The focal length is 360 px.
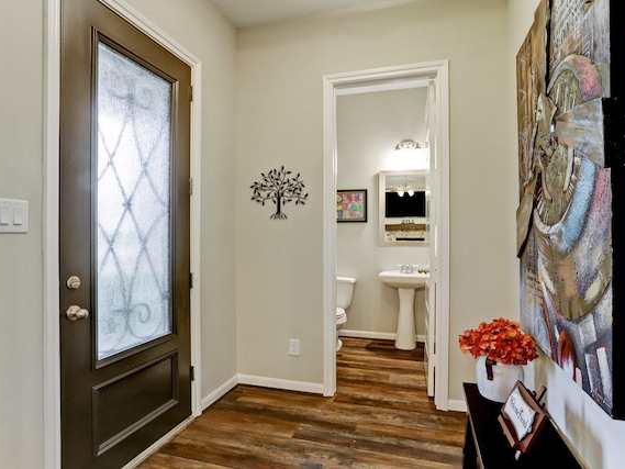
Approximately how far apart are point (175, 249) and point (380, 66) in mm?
1848

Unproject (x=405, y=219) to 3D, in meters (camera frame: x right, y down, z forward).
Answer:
(1.05, -0.17, 4.01)

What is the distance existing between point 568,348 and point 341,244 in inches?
122

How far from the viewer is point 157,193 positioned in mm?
2072

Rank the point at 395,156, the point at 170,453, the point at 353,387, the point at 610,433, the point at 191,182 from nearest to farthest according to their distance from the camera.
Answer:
1. the point at 610,433
2. the point at 170,453
3. the point at 191,182
4. the point at 353,387
5. the point at 395,156

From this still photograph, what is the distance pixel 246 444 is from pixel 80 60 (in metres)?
2.08

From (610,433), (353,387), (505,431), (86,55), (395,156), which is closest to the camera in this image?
(610,433)

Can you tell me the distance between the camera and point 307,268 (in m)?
2.68

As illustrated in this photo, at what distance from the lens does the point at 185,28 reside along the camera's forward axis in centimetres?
225

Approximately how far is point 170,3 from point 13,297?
1786mm

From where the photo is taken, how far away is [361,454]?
194 cm

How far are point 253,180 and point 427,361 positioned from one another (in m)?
1.96

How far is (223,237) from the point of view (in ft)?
8.72

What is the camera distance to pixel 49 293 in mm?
1448

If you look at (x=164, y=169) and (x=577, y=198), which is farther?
(x=164, y=169)

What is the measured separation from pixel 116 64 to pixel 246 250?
148cm

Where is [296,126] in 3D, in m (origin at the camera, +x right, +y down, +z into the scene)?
(-0.12, -0.80, 2.69)

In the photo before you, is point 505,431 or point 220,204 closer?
point 505,431

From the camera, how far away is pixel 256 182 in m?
2.79

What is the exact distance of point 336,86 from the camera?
8.62 feet

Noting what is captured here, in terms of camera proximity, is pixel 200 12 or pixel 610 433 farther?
pixel 200 12

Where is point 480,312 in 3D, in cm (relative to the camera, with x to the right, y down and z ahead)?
(111, 51, 234)

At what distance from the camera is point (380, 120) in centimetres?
408
